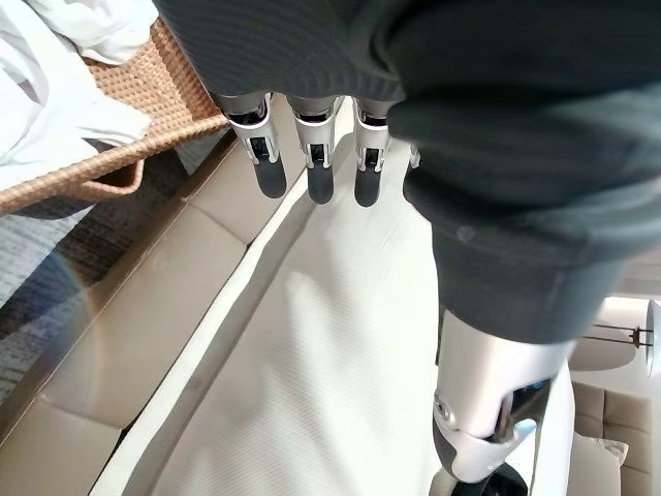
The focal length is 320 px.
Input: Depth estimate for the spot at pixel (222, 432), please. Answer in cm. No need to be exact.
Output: 24 centimetres.
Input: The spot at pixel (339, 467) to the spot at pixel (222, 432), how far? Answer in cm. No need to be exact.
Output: 9 centimetres.
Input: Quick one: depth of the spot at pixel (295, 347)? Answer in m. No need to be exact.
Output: 0.27 metres.
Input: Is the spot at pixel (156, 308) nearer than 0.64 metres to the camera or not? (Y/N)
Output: Y.
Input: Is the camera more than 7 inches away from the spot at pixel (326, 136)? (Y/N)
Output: N.
